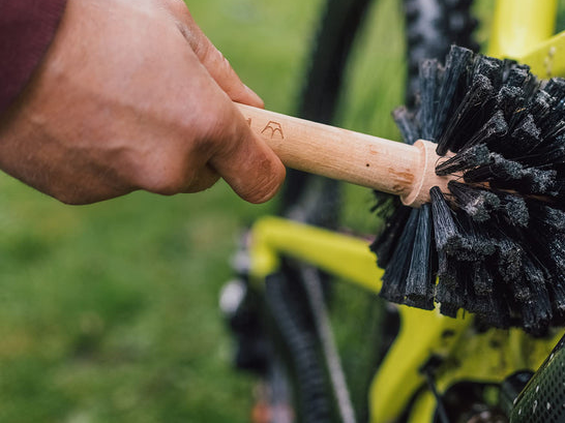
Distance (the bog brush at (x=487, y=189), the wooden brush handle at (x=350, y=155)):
2.4 in
